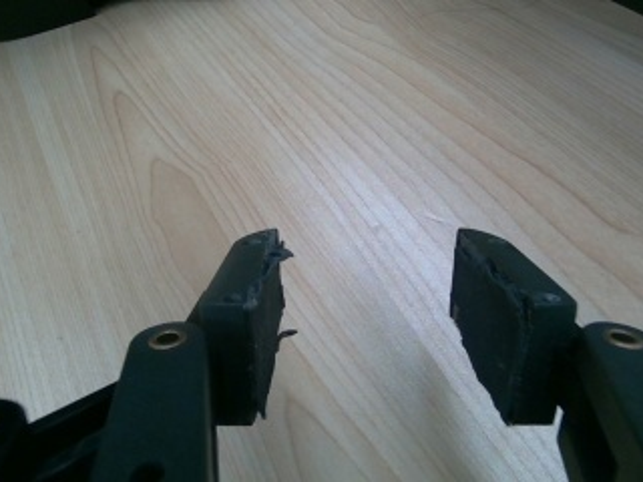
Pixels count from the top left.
Input: how far away is the spot at pixel [61, 292] from the camera in this shot
Answer in cm. Just the number.
Output: 17.9
Input: Find the real distance, not the image one, between the spot at pixel [61, 292] and the spot at pixel [29, 360]. Answer in cm. Just the number.
Output: 2.8
Input: Can you tell how far the spot at pixel [75, 258] is from the camera in cm? Just the number.
Output: 18.7
Input: Along the viewing direction, how far away is the spot at pixel [308, 244] in cm? Just the number.
Output: 17.0
Input: I'd like the distance from the camera to the spot at pixel [29, 360]. Answer in cm. Just the number.
Output: 16.7
Input: The spot at pixel [75, 258] to the spot at pixel [43, 266], how far in cm? Just the number.
Output: 1.5
Input: the depth at the spot at pixel [121, 328] in cm? Just the number.
Output: 16.7
